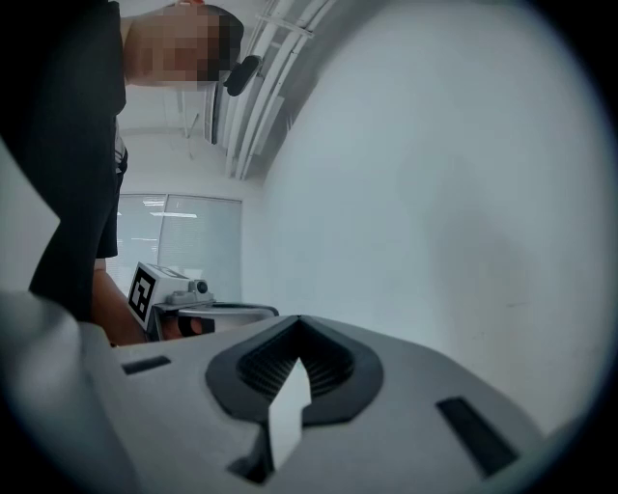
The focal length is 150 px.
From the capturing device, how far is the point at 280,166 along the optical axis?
56.83 inches

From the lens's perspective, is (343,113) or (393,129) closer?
(393,129)

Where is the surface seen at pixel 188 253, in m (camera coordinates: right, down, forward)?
(-1.488, 0.087, 1.521)

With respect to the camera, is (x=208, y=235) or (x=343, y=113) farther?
(x=208, y=235)

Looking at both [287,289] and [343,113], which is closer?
[343,113]

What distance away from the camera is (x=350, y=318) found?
0.599m

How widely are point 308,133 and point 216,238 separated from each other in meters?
1.613

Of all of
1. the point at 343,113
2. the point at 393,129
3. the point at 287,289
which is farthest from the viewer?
the point at 287,289

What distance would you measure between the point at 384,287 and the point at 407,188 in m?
0.341

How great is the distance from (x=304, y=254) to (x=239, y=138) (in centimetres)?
162.1

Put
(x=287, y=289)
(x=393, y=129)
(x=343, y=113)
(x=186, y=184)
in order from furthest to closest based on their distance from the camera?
(x=186, y=184) > (x=287, y=289) > (x=343, y=113) > (x=393, y=129)

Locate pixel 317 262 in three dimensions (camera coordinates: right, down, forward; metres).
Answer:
(0.051, 0.096, 0.831)

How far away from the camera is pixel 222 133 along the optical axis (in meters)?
1.353

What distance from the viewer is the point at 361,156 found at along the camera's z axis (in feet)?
1.816

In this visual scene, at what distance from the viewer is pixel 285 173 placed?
1.308 metres

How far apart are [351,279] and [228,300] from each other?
169.4 centimetres

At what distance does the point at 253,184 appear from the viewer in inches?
81.89

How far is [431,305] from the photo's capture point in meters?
0.331

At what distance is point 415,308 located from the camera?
1.213 feet

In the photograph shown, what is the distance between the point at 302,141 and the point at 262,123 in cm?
64.3

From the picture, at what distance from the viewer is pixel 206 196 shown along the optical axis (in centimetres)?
171.6

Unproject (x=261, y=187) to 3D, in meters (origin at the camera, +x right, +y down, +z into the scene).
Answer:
(-0.733, -0.914, 2.125)

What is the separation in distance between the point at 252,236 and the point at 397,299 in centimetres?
184.5
